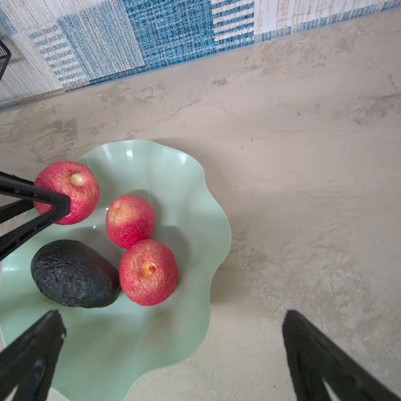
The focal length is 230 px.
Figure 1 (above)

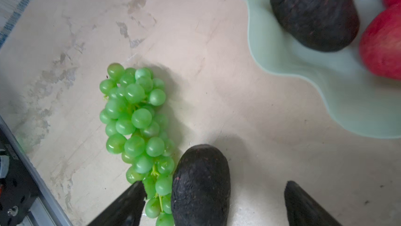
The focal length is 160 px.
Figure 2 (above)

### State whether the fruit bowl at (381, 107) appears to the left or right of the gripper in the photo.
right

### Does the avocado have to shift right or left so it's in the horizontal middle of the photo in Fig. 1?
right

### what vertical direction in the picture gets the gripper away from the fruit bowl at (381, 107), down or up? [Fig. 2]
down

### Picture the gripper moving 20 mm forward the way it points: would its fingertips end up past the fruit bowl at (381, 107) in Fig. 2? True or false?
False

